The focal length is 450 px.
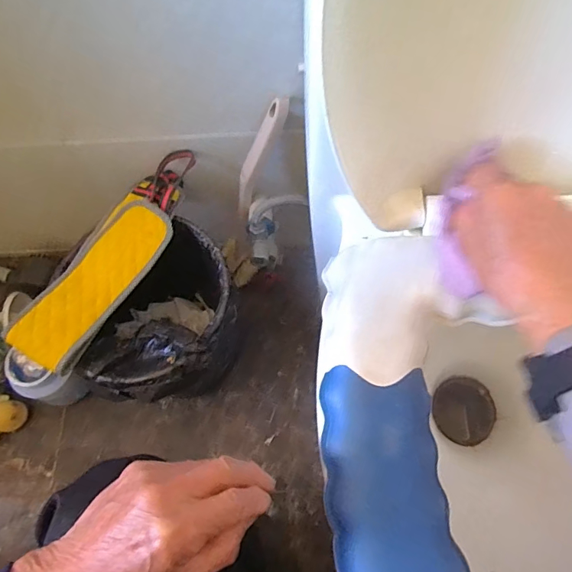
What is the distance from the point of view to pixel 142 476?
0.299 m

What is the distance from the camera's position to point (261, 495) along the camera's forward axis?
319mm

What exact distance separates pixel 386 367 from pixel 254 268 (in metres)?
0.484

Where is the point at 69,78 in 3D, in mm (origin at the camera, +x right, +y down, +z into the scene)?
(-269, -259, 566)

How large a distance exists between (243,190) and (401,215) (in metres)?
0.307

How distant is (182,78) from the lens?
0.564 meters

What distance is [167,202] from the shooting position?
24.83 inches

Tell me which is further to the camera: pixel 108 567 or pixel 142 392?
pixel 142 392

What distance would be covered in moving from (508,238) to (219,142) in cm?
48.5

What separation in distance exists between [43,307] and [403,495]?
1.528ft

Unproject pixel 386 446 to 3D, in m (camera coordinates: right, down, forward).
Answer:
(0.078, 0.125, 0.352)

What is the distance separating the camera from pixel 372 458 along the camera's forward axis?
0.350 m

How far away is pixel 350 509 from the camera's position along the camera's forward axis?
0.342m

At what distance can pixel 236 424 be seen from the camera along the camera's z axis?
30.67 inches

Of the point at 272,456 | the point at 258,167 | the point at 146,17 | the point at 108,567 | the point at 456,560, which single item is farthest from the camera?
the point at 272,456

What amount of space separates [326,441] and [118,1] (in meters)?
0.480

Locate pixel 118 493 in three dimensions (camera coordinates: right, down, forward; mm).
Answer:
(-112, 138, 302)

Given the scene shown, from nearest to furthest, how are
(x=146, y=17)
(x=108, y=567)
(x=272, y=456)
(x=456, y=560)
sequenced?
(x=108, y=567) → (x=456, y=560) → (x=146, y=17) → (x=272, y=456)

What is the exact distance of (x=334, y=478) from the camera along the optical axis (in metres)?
0.355

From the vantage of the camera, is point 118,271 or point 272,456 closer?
point 118,271

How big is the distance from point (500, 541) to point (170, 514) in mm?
371

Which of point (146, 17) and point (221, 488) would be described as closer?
point (221, 488)

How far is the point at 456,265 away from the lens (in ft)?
1.250
